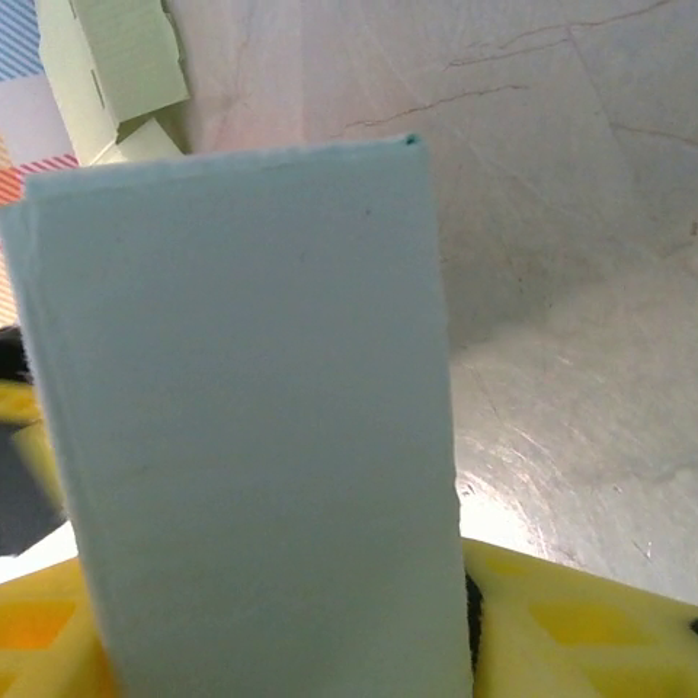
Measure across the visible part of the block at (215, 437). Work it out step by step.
Real span ≈ 4.3 cm
Opposite edges: (56, 452), (449, 416)
Span in the image = √((449 - 56)² + (452 - 416)²) = 395 px
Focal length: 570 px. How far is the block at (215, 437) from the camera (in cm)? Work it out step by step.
Distance = focal length · real span / span in the image = 570 · 4.3 / 395 = 6.2 cm
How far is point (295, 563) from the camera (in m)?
0.064
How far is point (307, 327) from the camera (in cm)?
6.1
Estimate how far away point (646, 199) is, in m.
0.093
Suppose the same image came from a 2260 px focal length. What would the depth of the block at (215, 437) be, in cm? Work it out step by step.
Distance = focal length · real span / span in the image = 2260 · 4.3 / 395 = 24.6 cm
